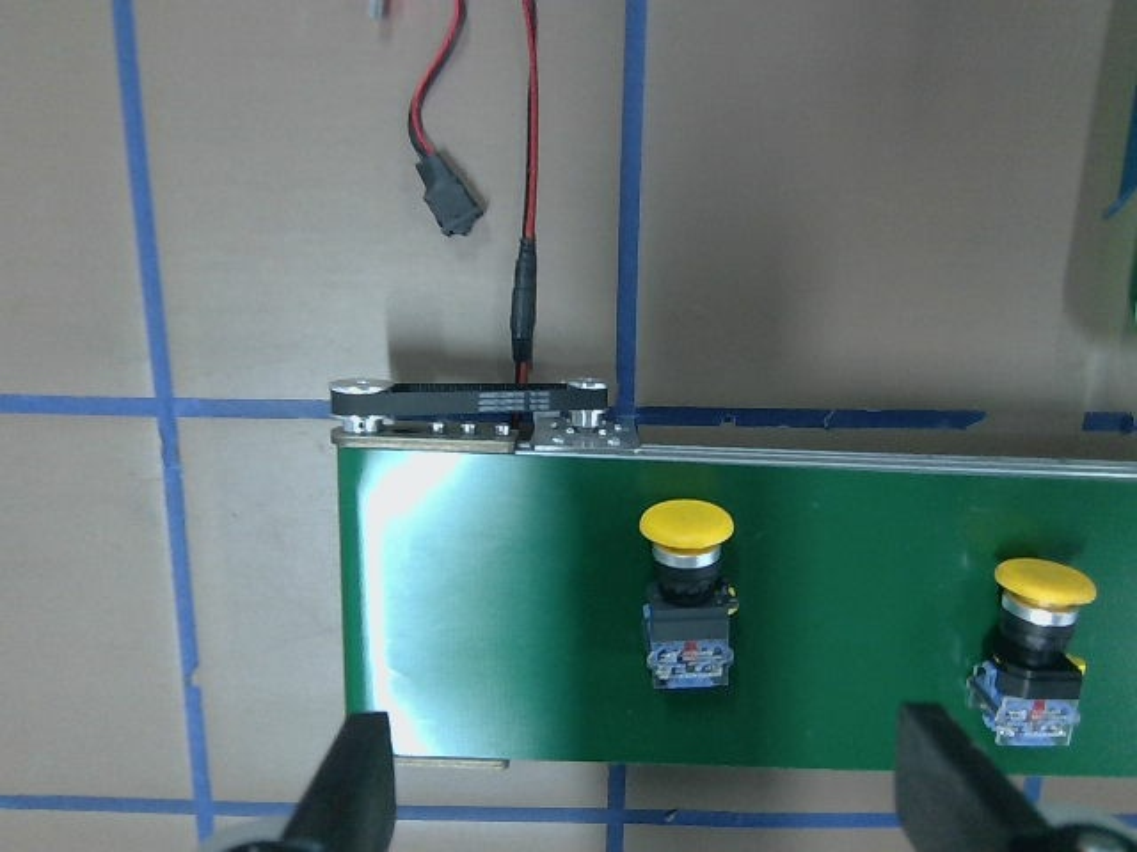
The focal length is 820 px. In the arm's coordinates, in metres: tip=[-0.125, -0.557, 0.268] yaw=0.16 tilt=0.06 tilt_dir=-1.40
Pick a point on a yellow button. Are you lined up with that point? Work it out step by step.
Yellow button: pixel (1043, 584)
Where the gripper would land: (604, 481)
Gap right in the picture: about 0.185 m
Gap up in the picture: about -0.046 m
Picture right, in the arm's axes = (cos(yaw), sin(yaw)) = (cos(0.16), sin(0.16)) = (0.987, 0.159)
Picture up, in the arm's axes = (-sin(yaw), cos(yaw)) = (-0.159, 0.987)
Move = gap right * picture right + gap up * picture up = 0.185 * (0.987, 0.159) + (-0.046) * (-0.159, 0.987) = (0.190, -0.016) m
Target = tip + move = (-0.125, -0.557) + (0.190, -0.016) = (0.065, -0.573) m
Length of the move = sqrt(0.190^2 + (-0.016)^2) = 0.191 m
Lined up (within 0.02 m)? 0.191 >= 0.02, so no
